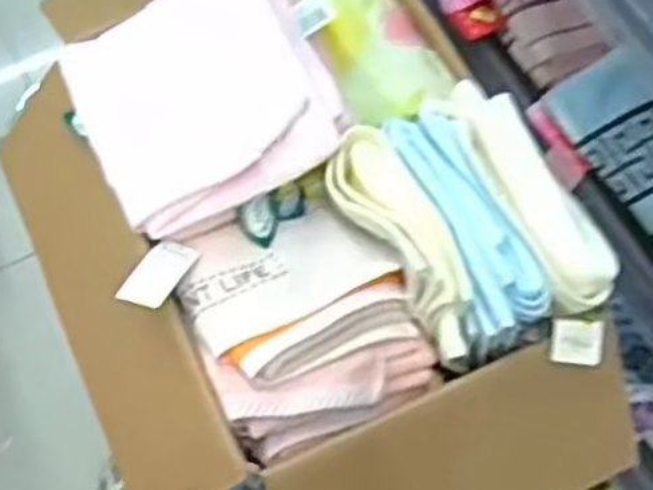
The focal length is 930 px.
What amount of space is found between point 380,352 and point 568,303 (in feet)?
0.469

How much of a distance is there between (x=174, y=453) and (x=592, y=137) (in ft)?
1.516

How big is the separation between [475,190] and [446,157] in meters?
0.036

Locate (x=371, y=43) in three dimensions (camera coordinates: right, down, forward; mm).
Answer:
(39, -180, 833)

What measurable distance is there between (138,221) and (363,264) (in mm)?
179

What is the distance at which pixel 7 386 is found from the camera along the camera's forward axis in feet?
4.764

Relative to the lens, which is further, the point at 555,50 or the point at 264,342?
the point at 555,50

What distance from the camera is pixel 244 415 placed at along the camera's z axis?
690 mm

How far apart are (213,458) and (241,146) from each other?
0.244 metres

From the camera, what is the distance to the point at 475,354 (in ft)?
2.454

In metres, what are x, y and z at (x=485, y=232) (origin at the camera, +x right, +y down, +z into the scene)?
(0.116, -0.010, 0.715)

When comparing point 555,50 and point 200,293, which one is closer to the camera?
point 200,293

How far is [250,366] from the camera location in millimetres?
690

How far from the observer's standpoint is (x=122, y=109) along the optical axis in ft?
2.475

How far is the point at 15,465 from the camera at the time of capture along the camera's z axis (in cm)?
142.1

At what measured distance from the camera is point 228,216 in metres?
0.771

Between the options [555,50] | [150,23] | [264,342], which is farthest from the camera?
[555,50]

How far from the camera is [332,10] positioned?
0.812 metres

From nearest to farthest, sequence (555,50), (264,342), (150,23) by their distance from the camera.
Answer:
(264,342) → (150,23) → (555,50)

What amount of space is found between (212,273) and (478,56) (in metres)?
0.394

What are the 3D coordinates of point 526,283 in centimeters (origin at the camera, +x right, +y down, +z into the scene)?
(14.4, 2.7, 70.6)

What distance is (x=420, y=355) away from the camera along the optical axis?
74.9 cm

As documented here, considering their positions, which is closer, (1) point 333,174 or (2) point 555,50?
(1) point 333,174
